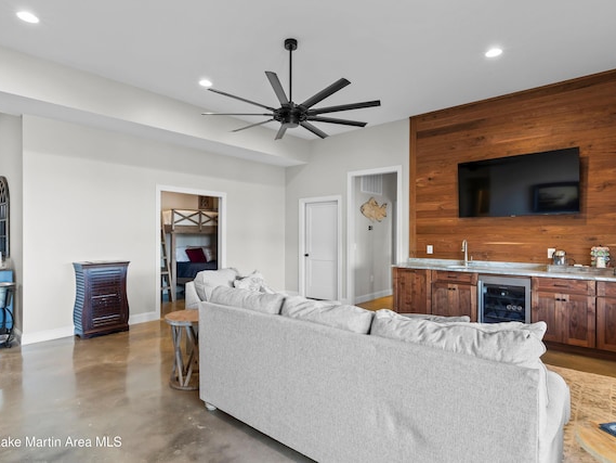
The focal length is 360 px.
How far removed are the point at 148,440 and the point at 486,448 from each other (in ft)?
6.47

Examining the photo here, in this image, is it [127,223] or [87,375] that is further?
[127,223]

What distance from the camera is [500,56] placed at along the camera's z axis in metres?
3.79

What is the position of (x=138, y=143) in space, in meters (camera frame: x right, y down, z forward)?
(-2.50, -1.28, 5.22)

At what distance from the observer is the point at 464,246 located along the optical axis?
203 inches

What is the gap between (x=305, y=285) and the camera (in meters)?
7.29

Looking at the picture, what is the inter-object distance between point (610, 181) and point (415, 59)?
8.54 feet

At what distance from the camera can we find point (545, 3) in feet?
9.59

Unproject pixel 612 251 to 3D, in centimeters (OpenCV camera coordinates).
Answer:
(339, 22, 414)

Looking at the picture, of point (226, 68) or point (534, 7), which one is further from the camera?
point (226, 68)

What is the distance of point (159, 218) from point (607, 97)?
235 inches

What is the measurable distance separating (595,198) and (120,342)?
19.0ft

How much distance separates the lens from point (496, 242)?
16.3 ft

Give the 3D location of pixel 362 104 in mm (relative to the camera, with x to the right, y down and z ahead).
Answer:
(472, -1114, 3195)

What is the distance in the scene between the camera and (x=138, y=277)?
5.22m

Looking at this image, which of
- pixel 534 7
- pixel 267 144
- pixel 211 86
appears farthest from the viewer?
pixel 267 144

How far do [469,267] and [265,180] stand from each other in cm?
405

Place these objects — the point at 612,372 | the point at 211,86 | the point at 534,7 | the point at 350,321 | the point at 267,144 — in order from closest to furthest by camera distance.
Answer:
1. the point at 350,321
2. the point at 534,7
3. the point at 612,372
4. the point at 211,86
5. the point at 267,144

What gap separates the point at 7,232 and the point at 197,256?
3.77 metres

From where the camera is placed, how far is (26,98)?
3.67 meters

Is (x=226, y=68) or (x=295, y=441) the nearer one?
(x=295, y=441)

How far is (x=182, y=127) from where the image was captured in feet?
16.4

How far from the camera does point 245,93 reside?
4.68 metres
